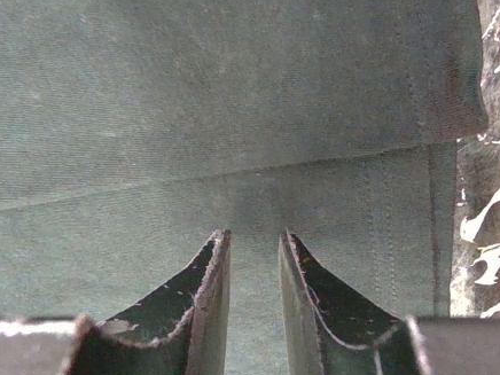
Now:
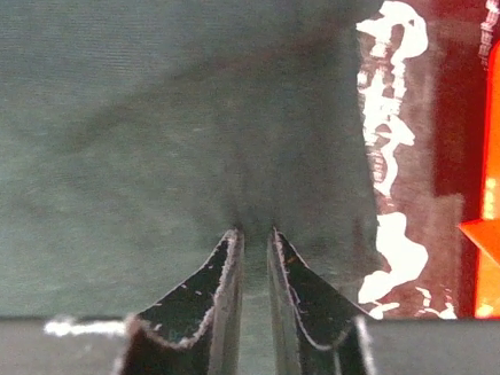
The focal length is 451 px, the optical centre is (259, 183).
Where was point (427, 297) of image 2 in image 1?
out of view
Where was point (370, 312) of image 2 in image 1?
out of view
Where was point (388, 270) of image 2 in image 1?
out of view
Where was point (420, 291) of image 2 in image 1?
out of view
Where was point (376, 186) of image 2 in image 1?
out of view
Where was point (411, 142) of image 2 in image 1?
out of view
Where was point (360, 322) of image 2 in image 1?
on the gripper
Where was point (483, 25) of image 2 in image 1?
out of view
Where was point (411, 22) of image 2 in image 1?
out of view
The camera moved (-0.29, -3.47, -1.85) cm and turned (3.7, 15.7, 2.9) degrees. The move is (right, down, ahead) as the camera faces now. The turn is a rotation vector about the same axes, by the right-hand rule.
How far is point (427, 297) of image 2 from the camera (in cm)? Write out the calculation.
Match in image 1: out of view, so can't triangulate
Depth ≈ 17.3 cm
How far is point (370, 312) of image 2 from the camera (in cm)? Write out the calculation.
Match in image 1: out of view, so can't triangulate
Depth ≈ 17.3 cm
